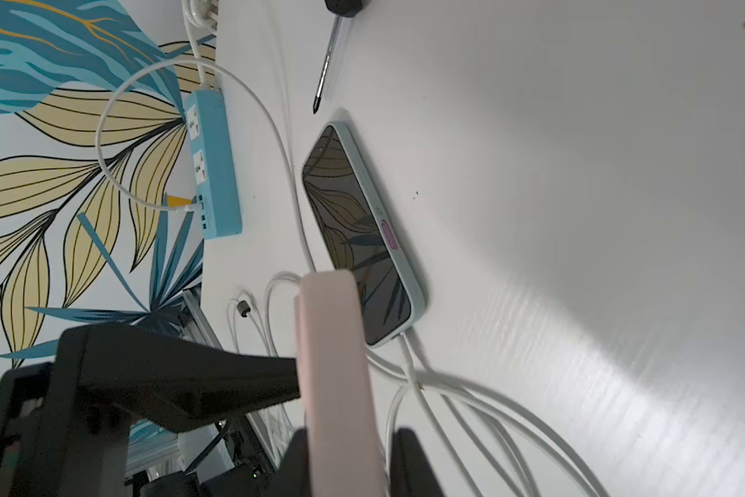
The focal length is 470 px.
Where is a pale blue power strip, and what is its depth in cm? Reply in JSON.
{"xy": [204, 108], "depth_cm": 53.4}
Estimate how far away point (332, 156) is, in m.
0.356
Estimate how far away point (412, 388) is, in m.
0.317
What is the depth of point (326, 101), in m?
0.376
